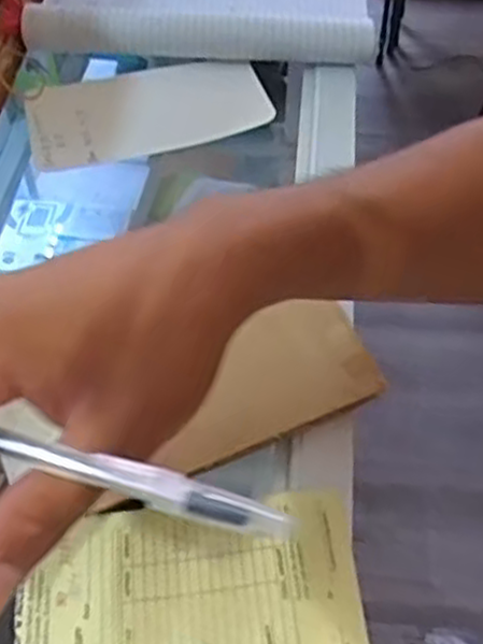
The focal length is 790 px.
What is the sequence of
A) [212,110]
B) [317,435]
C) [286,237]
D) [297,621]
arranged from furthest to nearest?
1. [212,110]
2. [317,435]
3. [297,621]
4. [286,237]

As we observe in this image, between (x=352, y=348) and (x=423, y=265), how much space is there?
0.085 meters

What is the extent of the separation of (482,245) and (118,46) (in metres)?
0.319

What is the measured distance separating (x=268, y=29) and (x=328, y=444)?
29.6 centimetres

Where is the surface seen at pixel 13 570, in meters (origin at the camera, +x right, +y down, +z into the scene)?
(-0.063, 0.068, 0.235)

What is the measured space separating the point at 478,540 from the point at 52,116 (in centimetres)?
119.4

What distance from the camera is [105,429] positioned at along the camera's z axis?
248 millimetres

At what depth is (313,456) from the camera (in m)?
0.392

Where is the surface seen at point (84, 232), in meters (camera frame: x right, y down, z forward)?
(-0.193, -0.112, 0.976)

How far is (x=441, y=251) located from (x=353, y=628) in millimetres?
161

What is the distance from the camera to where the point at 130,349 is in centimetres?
25.0

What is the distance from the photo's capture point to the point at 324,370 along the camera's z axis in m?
0.410

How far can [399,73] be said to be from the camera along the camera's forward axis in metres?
2.059

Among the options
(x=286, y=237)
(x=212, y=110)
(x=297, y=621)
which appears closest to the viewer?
(x=286, y=237)

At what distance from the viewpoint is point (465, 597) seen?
54.57 inches

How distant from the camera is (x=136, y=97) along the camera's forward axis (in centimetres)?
54.4

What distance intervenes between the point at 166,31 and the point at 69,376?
35.8 centimetres

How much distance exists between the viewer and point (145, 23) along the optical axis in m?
0.527

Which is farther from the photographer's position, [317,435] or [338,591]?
[317,435]

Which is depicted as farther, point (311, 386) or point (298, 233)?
point (311, 386)

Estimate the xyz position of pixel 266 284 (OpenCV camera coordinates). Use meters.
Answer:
(0.009, -0.014, 0.293)

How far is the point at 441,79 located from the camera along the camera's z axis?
197.8cm

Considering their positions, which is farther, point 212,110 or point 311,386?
point 212,110
